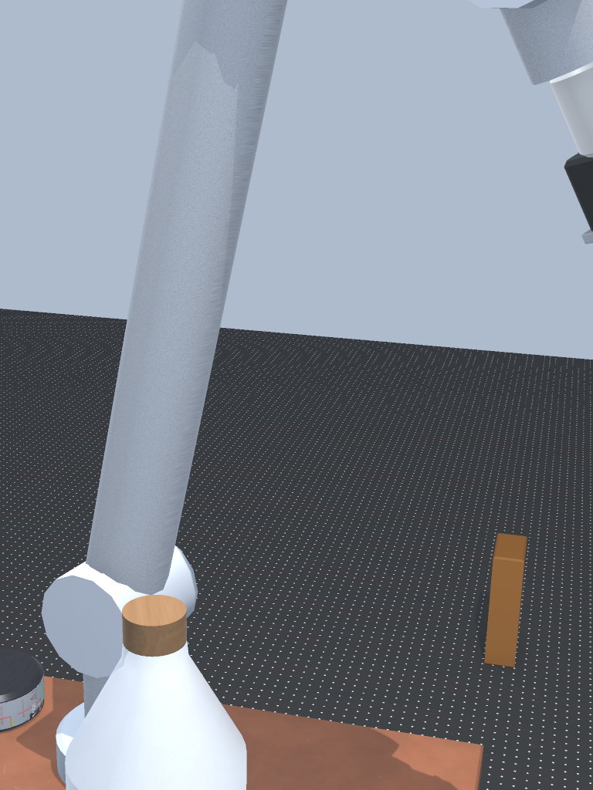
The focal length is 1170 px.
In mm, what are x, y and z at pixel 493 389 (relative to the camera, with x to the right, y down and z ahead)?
(783, -23, 4663)

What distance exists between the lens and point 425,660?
271.1cm

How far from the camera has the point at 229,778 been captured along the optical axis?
1.813 ft

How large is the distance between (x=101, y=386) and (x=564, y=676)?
2.443m

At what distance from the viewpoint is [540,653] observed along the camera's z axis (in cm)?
275.0

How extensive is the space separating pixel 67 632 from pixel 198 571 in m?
2.257

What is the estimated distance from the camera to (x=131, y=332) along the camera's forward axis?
78.7 cm

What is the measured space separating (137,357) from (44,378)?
397.2 centimetres

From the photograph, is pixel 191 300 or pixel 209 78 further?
pixel 191 300

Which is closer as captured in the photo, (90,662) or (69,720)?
(90,662)

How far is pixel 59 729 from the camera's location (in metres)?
0.929

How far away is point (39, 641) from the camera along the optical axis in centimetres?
274.9

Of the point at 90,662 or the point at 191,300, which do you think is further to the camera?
the point at 90,662

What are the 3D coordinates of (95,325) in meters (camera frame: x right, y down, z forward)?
(-0.929, -0.319, 5.427)

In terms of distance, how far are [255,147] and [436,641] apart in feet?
7.226

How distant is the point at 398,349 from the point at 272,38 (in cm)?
448.2

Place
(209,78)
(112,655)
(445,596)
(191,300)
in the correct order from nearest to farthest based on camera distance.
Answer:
(209,78) → (191,300) → (112,655) → (445,596)

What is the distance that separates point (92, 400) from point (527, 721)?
240.3cm

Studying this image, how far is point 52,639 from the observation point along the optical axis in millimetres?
881

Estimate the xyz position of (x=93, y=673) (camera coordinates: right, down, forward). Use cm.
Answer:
(-15.0, 20.6, 86.9)

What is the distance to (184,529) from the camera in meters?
3.351

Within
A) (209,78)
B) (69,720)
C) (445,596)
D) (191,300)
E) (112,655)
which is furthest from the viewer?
(445,596)

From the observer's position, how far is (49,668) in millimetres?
2639
